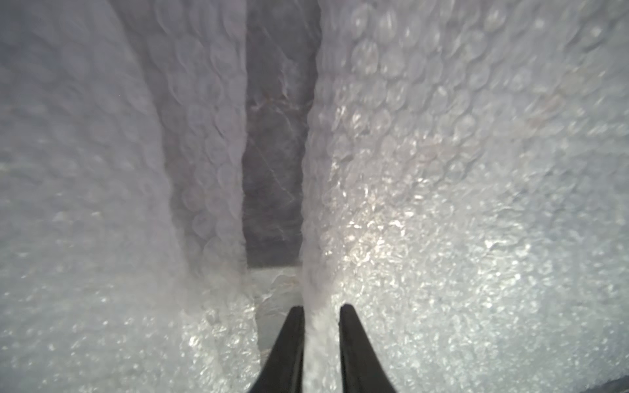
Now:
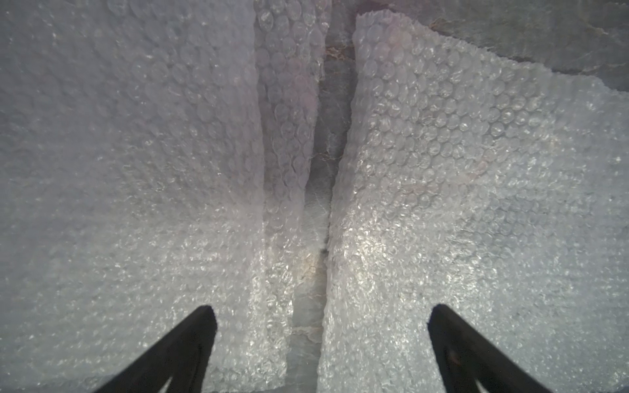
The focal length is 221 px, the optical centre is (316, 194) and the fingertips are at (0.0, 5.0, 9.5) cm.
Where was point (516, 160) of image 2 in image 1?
[615, 89]
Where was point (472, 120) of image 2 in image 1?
[555, 13]
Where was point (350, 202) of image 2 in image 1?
[328, 184]
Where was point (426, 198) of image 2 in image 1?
[459, 166]
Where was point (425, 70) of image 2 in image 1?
out of view
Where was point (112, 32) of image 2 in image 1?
out of view
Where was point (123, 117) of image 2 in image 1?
out of view
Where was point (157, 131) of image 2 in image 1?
out of view
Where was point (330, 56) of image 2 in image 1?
out of view
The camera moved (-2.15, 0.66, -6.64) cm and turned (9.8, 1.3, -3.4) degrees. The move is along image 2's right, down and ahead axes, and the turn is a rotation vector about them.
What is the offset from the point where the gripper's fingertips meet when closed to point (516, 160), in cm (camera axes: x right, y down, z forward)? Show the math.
In image 1: (615, 89)
Lens distortion: small
Corrected for the turn = (615, 89) rotated by (-9.8, -1.3, 3.4) degrees = (590, 150)
Disparity in x = 590 − 516 = 74 px
Pixels from centre = 590 − 316 = 274 px
Depth = (focal length × move right − pixels from centre × move ahead) / disparity = (221 × (-2.15) − 274 × (-6.64)) / 74 = (-475.15 − (-1819.36)) / 74 = 1344.21 / 74 = 18.2 cm
Right of the camera ≈ 16.6 cm
Down from the camera ≈ -2.6 cm
From the fingertips = (right, down, depth) − fingertips = (16.6, -2.6, 18.2) − (0.0, 5.0, 9.5) = (16.6, -7.6, 8.7) cm
Between the fingers? no
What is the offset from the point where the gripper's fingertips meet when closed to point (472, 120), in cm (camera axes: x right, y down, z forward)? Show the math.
In image 1: (555, 13)
Lens distortion: small
Corrected for the turn = (555, 13) rotated by (-9.8, -1.3, 3.4) degrees = (528, 84)
Disparity in x = 528 − 472 = 56 px
Pixels from centre = 528 − 316 = 212 px
Depth = (focal length × move right − pixels from centre × move ahead) / disparity = (221 × (-2.15) − 212 × (-6.64)) / 56 = (-475.15 − (-1407.68)) / 56 = 932.53 / 56 = 16.7 cm
Right of the camera ≈ 11.9 cm
Down from the camera ≈ -5.3 cm
From the fingertips = (right, down, depth) − fingertips = (11.9, -5.3, 16.7) − (0.0, 5.0, 9.5) = (11.9, -10.3, 7.2) cm
Between the fingers? no
